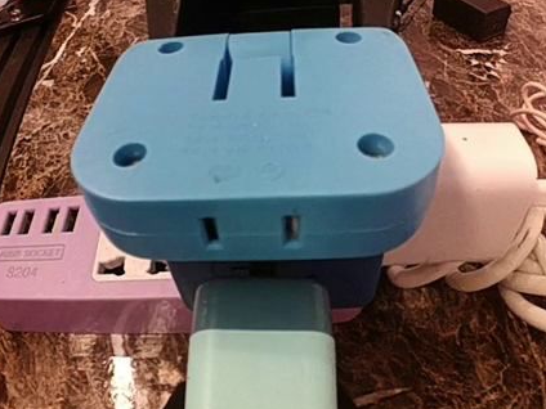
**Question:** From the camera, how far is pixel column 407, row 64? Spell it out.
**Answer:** Eight centimetres.

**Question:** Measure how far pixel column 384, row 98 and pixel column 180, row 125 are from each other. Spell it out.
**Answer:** Four centimetres.

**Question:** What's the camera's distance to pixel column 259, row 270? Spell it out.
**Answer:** Nine centimetres.

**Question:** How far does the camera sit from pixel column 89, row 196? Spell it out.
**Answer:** Seven centimetres.

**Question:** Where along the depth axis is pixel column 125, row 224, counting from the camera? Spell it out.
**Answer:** Seven centimetres.

